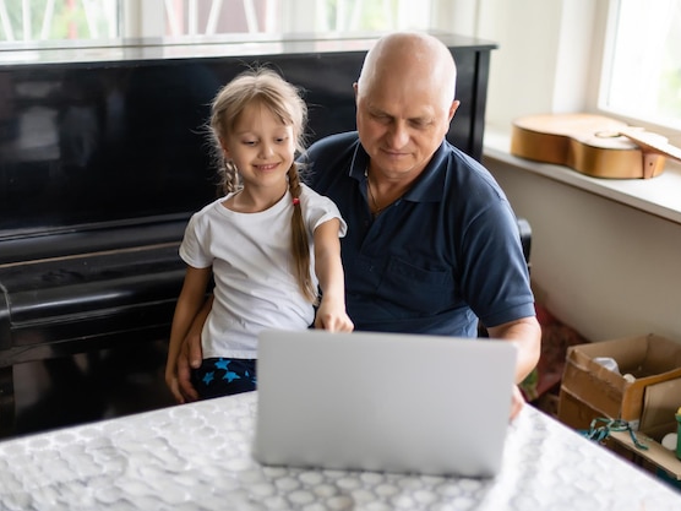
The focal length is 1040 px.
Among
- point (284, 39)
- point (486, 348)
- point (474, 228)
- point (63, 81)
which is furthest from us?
point (284, 39)

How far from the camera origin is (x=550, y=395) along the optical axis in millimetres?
3204

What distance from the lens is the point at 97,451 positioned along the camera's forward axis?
1553mm

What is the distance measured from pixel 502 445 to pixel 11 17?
7.38 ft

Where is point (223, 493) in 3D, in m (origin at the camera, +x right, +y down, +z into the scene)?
(-0.16, 0.33, 1.45)

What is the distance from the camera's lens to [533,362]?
1906mm

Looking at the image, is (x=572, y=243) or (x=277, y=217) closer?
(x=277, y=217)

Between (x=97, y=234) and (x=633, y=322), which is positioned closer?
(x=97, y=234)

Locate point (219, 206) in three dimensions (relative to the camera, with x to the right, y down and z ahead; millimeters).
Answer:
(-254, -103, 2180)

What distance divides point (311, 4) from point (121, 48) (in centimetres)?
95

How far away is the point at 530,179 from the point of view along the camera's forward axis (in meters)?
3.45

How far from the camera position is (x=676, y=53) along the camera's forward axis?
3248 millimetres

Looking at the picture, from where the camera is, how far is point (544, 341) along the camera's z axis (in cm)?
332

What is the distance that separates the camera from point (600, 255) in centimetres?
323

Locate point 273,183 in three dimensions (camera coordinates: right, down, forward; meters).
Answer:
(-0.14, -0.15, 2.12)

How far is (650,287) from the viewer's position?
10.0 ft

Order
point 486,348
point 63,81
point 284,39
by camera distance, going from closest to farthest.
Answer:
1. point 486,348
2. point 63,81
3. point 284,39

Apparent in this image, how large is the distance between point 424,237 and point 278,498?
0.80 meters

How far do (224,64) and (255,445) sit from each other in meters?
1.36

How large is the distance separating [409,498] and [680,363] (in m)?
1.69

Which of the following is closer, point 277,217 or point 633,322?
point 277,217

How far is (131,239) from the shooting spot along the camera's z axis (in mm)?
2599

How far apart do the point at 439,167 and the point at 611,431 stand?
40.2 inches
